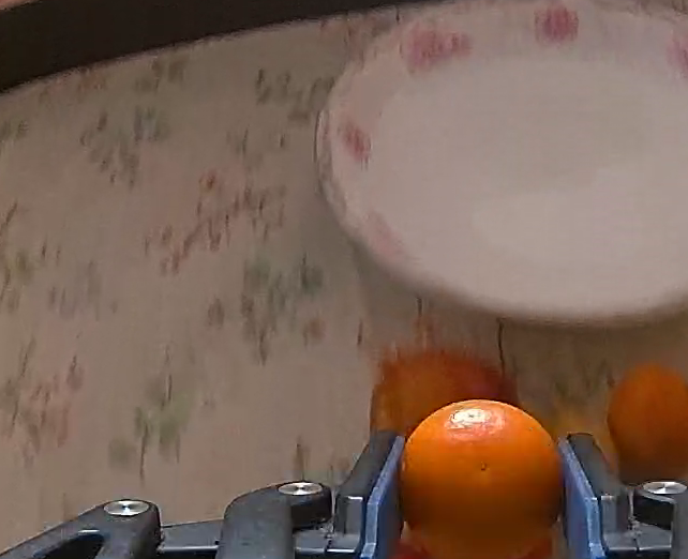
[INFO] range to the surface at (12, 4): 36.5 centimeters
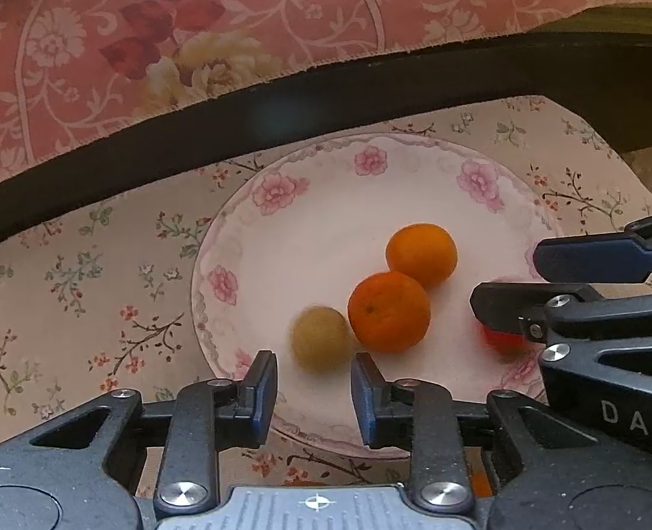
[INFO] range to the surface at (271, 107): 28.3 centimeters
